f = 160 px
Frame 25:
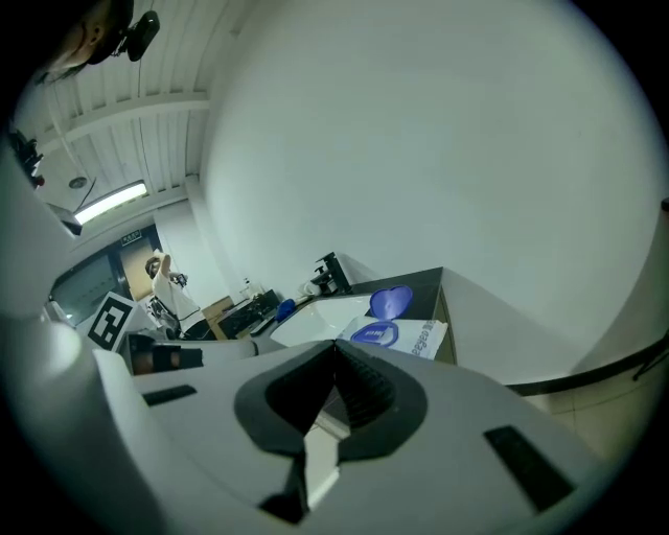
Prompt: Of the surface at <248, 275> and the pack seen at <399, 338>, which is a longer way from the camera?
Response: the surface at <248, 275>

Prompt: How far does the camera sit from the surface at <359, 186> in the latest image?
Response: about 51.1 cm

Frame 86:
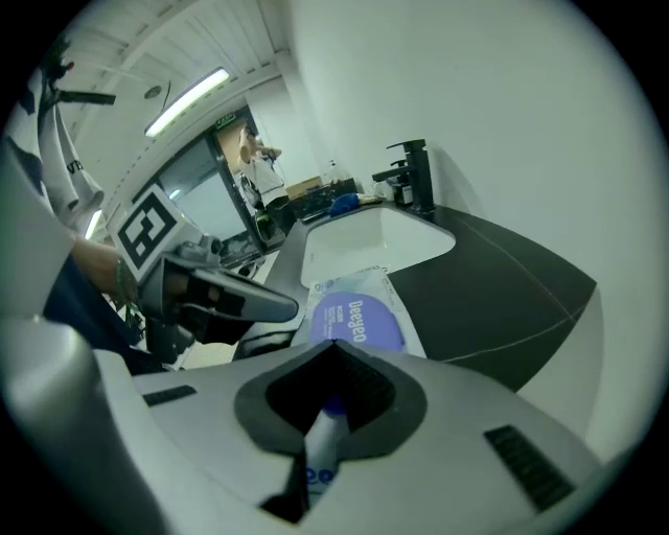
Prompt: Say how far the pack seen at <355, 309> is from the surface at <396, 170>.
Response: about 35.5 cm

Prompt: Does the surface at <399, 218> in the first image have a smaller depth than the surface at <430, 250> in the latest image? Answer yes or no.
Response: no

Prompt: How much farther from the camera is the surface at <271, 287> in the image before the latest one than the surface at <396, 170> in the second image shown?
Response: 95.8 cm

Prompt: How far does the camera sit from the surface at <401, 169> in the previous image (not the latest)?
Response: about 40.2 cm

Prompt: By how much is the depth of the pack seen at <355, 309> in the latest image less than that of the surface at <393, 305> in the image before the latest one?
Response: 17.7 cm

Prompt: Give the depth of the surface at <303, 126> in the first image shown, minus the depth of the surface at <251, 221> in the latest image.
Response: -215.5 cm

